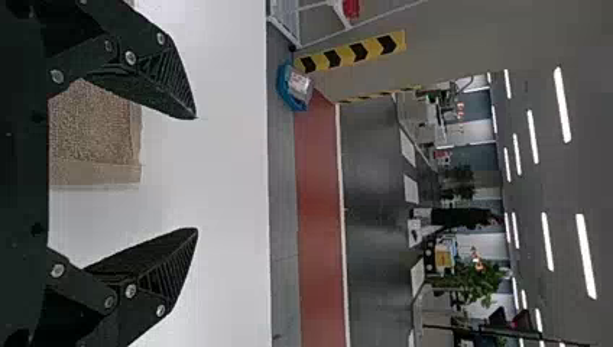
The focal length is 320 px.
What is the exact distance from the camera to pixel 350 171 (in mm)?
3355

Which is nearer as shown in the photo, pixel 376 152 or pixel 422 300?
pixel 376 152

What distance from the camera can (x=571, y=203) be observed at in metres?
5.267

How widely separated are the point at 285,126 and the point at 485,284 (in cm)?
780.0

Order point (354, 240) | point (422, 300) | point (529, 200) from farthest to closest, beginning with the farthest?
point (529, 200)
point (422, 300)
point (354, 240)

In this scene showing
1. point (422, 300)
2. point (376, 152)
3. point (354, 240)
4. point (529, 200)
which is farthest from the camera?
point (529, 200)

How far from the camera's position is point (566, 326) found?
6.234 metres

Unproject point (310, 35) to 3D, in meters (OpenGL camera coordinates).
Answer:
(-0.008, 0.966, -2.211)

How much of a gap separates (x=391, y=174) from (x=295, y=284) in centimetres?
359.6

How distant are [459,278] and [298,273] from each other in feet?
23.743

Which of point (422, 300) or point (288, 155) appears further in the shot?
point (422, 300)

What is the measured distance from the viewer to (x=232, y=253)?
0.344m

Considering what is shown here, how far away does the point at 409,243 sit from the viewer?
6.297 metres

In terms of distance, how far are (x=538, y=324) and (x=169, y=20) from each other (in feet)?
37.614

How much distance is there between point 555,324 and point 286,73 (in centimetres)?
849.0

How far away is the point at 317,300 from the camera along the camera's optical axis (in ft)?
7.664

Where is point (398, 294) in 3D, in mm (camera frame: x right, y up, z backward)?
(1365, -1915, -4903)

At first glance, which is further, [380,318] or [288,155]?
[380,318]

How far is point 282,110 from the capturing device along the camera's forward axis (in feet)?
6.949

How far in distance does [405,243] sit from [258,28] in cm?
592.1

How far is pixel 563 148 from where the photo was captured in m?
5.437

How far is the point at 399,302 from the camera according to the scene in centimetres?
491.1

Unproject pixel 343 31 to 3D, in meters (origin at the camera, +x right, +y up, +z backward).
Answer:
(0.213, 0.934, -2.071)
